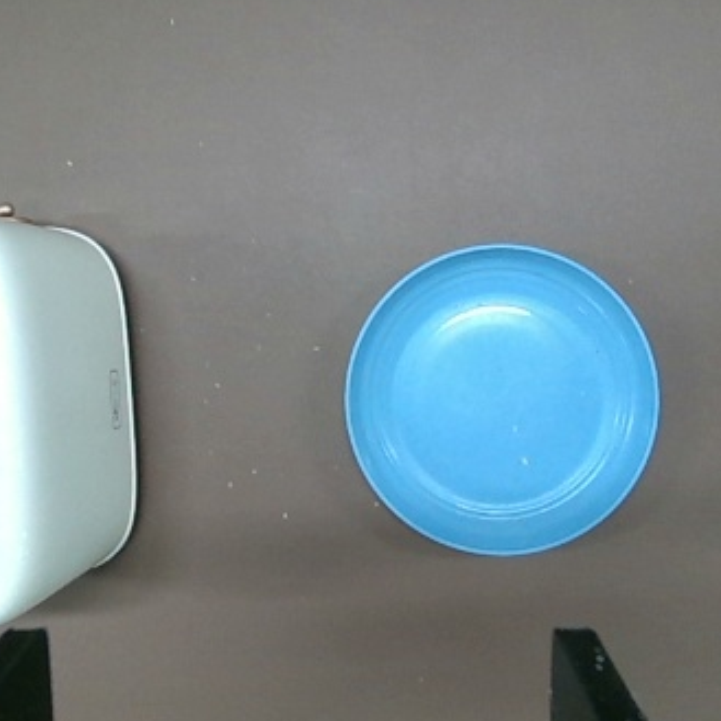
Tell me how wide the blue plate located at (505, 371) is. I need it in inches. Use a full sentence.
=> Width-wise, the blue plate located at (505, 371) comes in at 7.8 inches.
The blue plate located at (505, 371) — depth in inches? Use a full sentence.
=> Relative to the camera, the blue plate located at (505, 371) sits at a depth of 21.9 inches.
